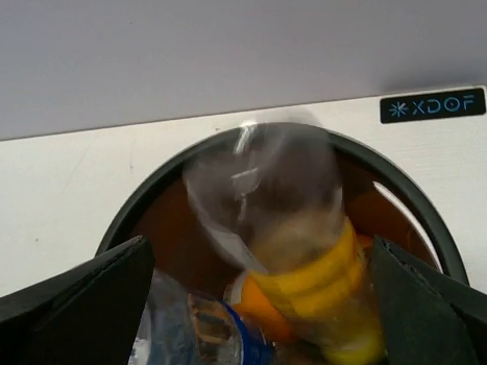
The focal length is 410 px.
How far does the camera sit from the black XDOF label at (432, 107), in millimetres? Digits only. 439
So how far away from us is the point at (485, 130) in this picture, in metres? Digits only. 0.408
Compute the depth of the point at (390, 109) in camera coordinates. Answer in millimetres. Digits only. 457
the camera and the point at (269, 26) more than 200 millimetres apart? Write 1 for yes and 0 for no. 1
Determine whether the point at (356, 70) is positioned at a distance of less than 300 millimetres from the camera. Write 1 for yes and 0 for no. 0
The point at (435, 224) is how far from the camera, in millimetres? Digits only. 165
